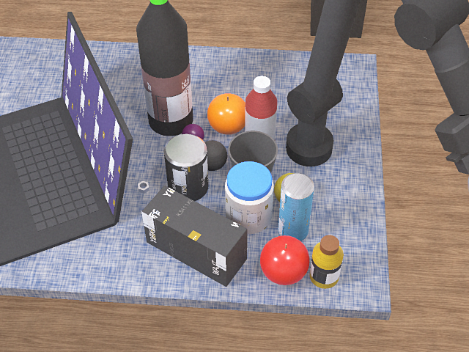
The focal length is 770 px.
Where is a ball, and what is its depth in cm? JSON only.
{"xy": [215, 155], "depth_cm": 138.8}
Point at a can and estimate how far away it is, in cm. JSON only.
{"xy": [295, 205], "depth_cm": 124.1}
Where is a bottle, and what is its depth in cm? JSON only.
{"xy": [261, 108], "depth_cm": 136.6}
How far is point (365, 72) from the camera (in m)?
1.589
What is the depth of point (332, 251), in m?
1.203
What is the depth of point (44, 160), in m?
1.429
